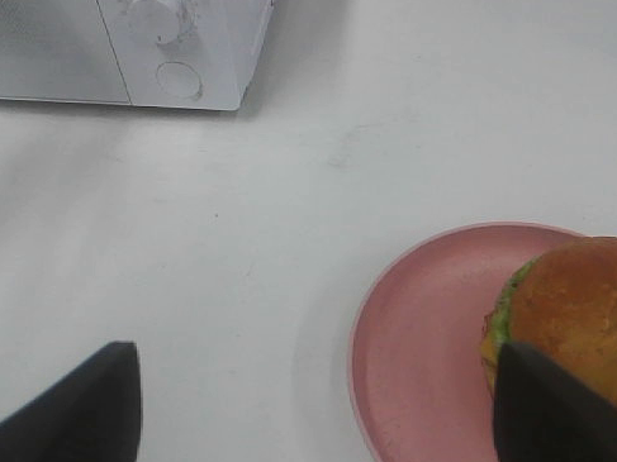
Query: Guess how far the spot at pixel (209, 203) is from the lens. Tell me briefly.
Result: Roughly 48 cm.
Query: Please tell me the depth of the spot at pixel (219, 233) as seen from the camera. Tell me briefly.
Result: Close to 45 cm.
Query: Please determine how far apart the spot at pixel (209, 203) and the spot at pixel (47, 144) are. Tell me briefly.
Result: Around 16 cm, point to point.
Query: Between the spot at pixel (332, 391) and the spot at pixel (123, 171), which is nearer the lens? Answer in a sentence.
Result: The spot at pixel (332, 391) is closer to the camera.
Query: Estimate the camera's range to the spot at pixel (224, 20). Tell me briefly.
Result: 46 cm or so.
Query: How far is the spot at pixel (332, 391) away from the spot at pixel (123, 171)? Tell me briefly.
Result: Estimated: 25 cm.
Query: How far into the scene is the spot at pixel (47, 144), counting from the camera? Tell me briefly.
Result: Around 53 cm.
Query: camera to the spot at pixel (478, 89) distance pls
Answer in a sentence.
Result: I'd estimate 55 cm.
